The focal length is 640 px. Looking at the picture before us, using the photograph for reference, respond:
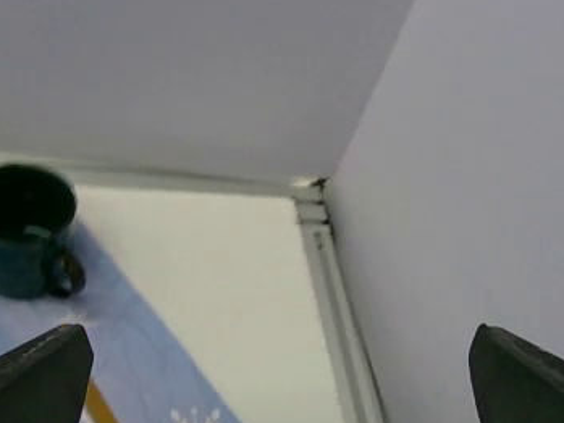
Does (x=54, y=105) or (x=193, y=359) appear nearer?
(x=193, y=359)

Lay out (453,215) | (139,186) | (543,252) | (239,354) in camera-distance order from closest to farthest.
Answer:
(543,252)
(453,215)
(239,354)
(139,186)

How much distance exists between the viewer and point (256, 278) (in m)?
0.618

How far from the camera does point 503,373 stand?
124 millimetres

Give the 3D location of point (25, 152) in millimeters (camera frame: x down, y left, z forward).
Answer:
(-60, 264, 654)

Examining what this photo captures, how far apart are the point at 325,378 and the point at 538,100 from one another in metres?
0.292

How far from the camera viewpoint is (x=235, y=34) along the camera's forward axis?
58.5 cm

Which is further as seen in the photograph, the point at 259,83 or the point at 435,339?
the point at 259,83

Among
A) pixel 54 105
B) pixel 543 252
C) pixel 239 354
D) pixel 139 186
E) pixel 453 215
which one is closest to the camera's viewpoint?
pixel 543 252

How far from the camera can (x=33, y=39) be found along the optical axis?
1.828 feet

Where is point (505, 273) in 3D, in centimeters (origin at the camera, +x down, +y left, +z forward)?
(4.4, -15.8, 44.9)

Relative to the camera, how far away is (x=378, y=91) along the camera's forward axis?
0.649 metres

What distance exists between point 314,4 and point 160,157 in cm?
23.4

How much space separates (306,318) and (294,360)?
0.161 feet

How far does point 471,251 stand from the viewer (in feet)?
1.602

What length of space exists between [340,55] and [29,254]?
338 mm

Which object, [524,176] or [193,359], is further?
[193,359]

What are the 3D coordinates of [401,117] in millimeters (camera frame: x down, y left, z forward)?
(-88, -112, 602)

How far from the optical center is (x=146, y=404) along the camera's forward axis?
498mm

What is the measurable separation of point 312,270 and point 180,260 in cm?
13.7

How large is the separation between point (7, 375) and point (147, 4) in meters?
0.492

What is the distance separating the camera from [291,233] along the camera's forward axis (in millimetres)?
673

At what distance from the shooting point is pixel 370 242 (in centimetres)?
64.6
